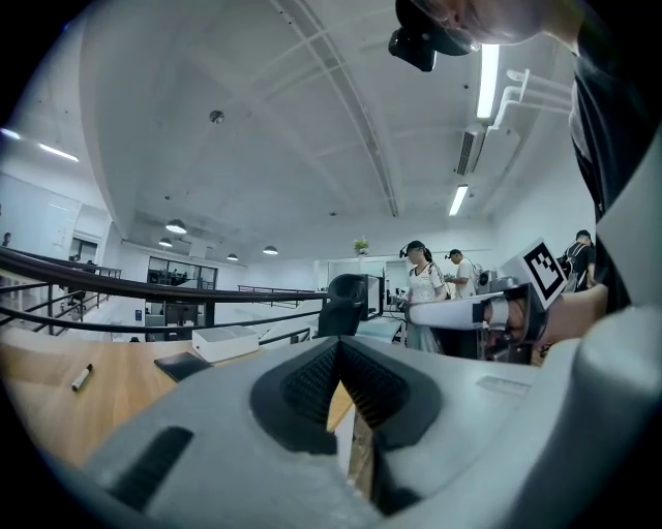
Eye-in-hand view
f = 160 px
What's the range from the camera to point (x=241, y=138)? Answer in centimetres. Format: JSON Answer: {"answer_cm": 217}
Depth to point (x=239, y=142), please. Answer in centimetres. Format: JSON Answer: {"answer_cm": 222}
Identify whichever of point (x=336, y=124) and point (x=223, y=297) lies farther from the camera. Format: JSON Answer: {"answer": "point (x=336, y=124)"}
